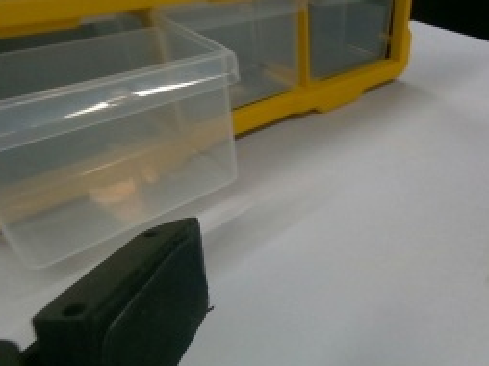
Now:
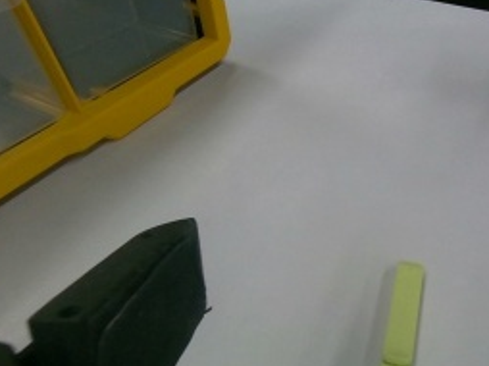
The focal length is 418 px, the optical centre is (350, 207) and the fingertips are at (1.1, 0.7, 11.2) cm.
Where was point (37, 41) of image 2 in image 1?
[300, 35]
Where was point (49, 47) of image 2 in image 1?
[307, 42]
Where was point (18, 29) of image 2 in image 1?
[294, 26]
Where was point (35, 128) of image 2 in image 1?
[278, 91]
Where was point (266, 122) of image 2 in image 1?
[427, 120]
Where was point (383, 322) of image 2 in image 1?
out of view
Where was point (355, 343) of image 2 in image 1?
[487, 256]
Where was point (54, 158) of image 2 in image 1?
[284, 113]
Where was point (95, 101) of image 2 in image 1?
[317, 82]
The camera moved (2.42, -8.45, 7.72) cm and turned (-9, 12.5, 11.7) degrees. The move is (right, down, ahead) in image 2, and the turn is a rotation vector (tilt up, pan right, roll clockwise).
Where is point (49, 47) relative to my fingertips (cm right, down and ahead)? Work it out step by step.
In image 1: (307, 42)
Lens distortion: small
Corrected for the turn = (307, 42) rotated by (9, -12.5, -11.7) degrees = (158, -28)
Parallax in x = 158 - 49 = 109 px
Pixels from centre = 158 - 350 = -192 px
Depth = (focal length × move right - pixels from centre × move ahead) / parallax = (418 × 2.42 - (-192) × 7.72) / 109 = (1011.56 - (-1482.24)) / 109 = 2493.8 / 109 = 22.9 cm
Right of the camera ≈ -16.7 cm
Down from the camera ≈ -8.8 cm
Offset = (right, down, depth) - fingertips = (-16.7, -8.8, 22.9) - (1.1, 0.7, 11.2) = (-17.8, -9.5, 11.7) cm
Between the fingers? no
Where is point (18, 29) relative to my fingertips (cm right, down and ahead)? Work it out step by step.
In image 1: (294, 26)
Lens distortion: small
Corrected for the turn = (294, 26) rotated by (9, -12.5, -11.7) degrees = (138, -46)
Parallax in x = 138 - 18 = 120 px
Pixels from centre = 138 - 350 = -212 px
Depth = (focal length × move right - pixels from centre × move ahead) / parallax = (418 × 2.42 - (-212) × 7.72) / 120 = (1011.56 - (-1636.64)) / 120 = 2648.2 / 120 = 22.1 cm
Right of the camera ≈ -17.8 cm
Down from the camera ≈ -9.5 cm
Offset = (right, down, depth) - fingertips = (-17.8, -9.5, 22.1) - (1.1, 0.7, 11.2) = (-18.9, -10.2, 10.9) cm
Between the fingers? no
